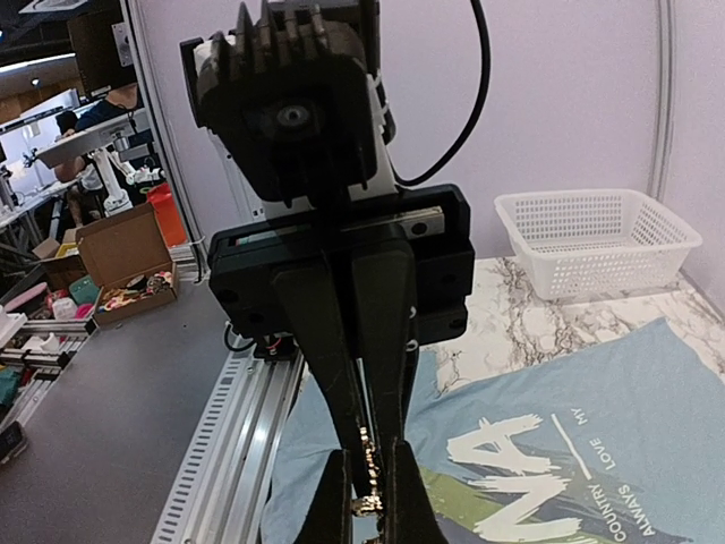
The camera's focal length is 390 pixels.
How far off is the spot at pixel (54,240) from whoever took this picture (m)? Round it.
Around 2.49 m.
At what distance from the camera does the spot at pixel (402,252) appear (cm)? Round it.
I'd say 12 cm.
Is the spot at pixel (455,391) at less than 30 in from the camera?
Yes.
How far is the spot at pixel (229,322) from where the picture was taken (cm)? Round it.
I'd say 66 cm.
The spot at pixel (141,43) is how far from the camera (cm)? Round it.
It's about 60 cm away.
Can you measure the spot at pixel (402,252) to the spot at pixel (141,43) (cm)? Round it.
I get 78 cm.
